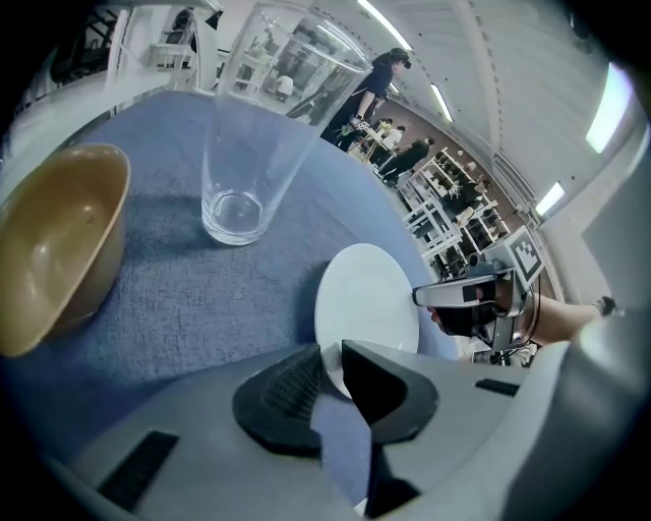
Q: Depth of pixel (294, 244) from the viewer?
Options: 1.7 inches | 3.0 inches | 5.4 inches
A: 5.4 inches
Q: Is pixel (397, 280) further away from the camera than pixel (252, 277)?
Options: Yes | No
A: Yes
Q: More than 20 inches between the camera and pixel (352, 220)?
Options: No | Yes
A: No
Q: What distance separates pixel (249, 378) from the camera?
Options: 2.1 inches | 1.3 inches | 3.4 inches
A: 2.1 inches
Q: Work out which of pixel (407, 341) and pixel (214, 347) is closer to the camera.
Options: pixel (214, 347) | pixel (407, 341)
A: pixel (214, 347)
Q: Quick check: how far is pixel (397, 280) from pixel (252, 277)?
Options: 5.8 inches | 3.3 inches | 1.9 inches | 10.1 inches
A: 5.8 inches
